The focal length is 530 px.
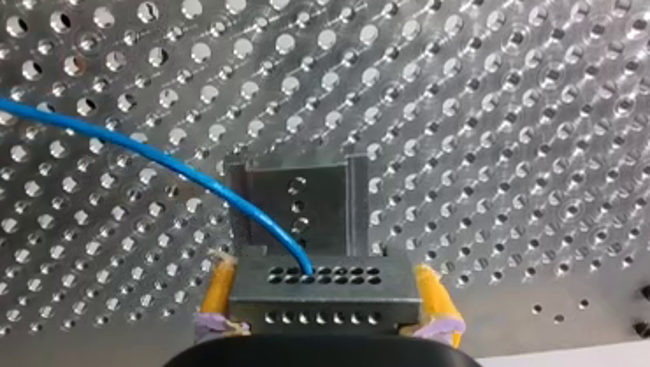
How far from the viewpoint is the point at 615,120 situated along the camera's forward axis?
0.28 metres

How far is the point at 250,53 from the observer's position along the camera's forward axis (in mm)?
254

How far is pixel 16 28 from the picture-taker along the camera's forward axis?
0.24 meters

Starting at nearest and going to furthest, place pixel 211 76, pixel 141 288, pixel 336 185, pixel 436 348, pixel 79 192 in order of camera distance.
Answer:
pixel 436 348 < pixel 336 185 < pixel 211 76 < pixel 79 192 < pixel 141 288

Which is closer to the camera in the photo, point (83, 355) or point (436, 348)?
point (436, 348)

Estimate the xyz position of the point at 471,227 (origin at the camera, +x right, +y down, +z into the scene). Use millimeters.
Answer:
(84, 25, 304)

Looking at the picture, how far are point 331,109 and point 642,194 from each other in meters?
0.18

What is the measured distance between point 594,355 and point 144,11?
34.8cm

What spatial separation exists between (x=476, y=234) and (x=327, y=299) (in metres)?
0.22

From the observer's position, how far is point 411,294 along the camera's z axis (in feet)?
0.37

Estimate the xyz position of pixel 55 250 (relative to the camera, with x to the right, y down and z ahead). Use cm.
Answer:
(-15.2, 3.8, 29.7)

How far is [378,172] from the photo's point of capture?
0.29m

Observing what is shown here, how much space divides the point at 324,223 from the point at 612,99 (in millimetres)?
192

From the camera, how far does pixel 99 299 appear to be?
31.0 cm

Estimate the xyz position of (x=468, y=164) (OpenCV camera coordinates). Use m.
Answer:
(0.077, -0.010, 0.287)

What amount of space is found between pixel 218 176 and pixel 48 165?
0.09m

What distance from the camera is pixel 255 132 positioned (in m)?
0.27

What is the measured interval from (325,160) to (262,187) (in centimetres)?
2.1

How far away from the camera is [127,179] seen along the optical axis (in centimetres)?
27.8

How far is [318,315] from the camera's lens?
0.12m

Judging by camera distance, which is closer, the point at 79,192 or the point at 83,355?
the point at 79,192

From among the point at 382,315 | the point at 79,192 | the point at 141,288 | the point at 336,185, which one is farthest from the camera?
the point at 141,288

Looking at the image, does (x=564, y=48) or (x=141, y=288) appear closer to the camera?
(x=564, y=48)
